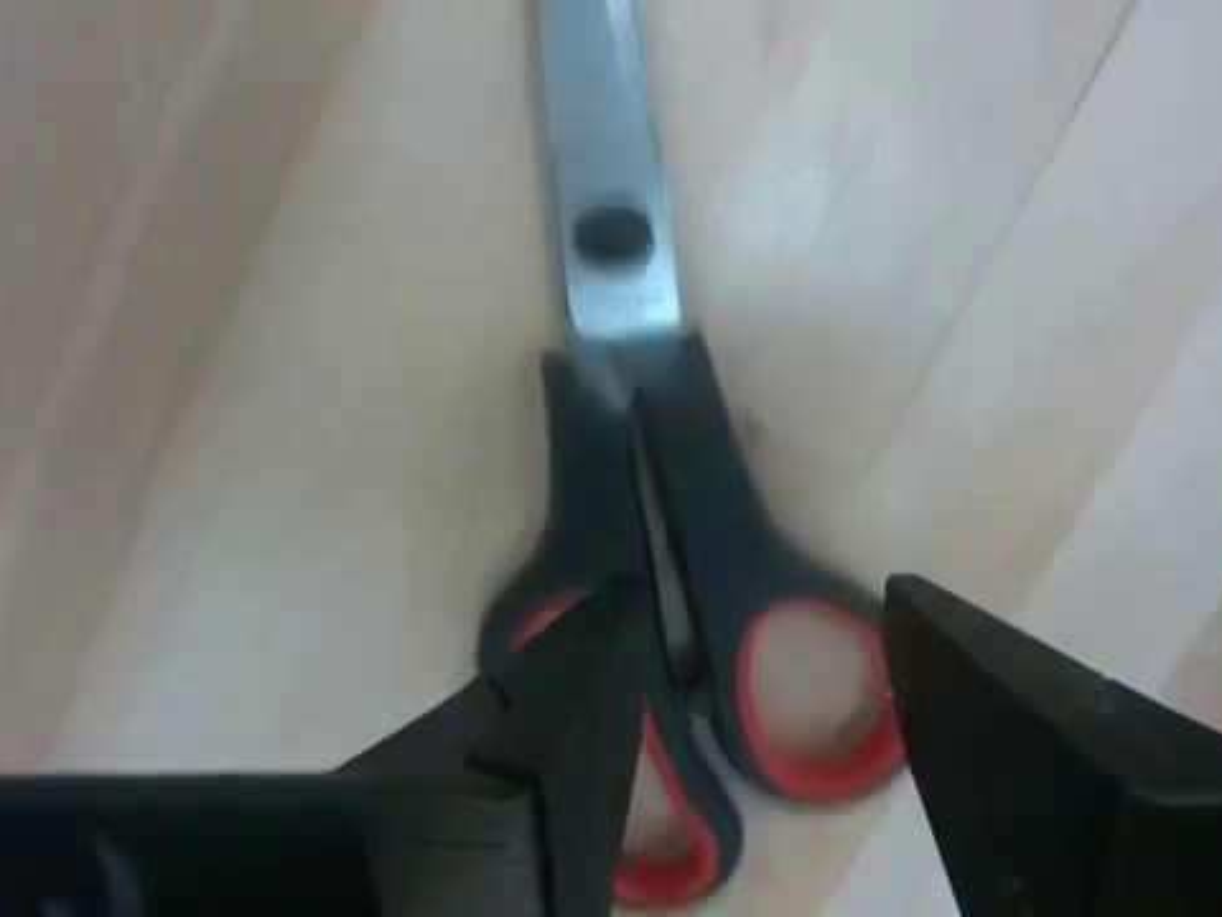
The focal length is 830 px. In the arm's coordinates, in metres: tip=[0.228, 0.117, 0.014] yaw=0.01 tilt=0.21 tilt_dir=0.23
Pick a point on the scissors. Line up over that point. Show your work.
Scissors: at (640, 424)
Going straight down, the gripper lands at: (724, 530)
Error right in the picture ~ -0.013 m
Error up in the picture ~ 0.017 m
Picture right, in the arm's axes = (cos(yaw), sin(yaw)) = (cos(0.01), sin(0.01)) = (1.000, 0.010)
Picture up, in the arm's axes = (-sin(yaw), cos(yaw)) = (-0.010, 1.000)
Move = error right * picture right + error up * picture up = -0.013 * (1.000, 0.010) + 0.017 * (-0.010, 1.000) = (-0.013, 0.017) m
Target = tip + move = (0.228, 0.117) + (-0.013, 0.017) = (0.215, 0.134) m
Length of the move = sqrt((-0.013)**2 + 0.017**2) = 0.021 m
Lined up before the move (within 0.02 m)? 0.021 >= 0.02, so no
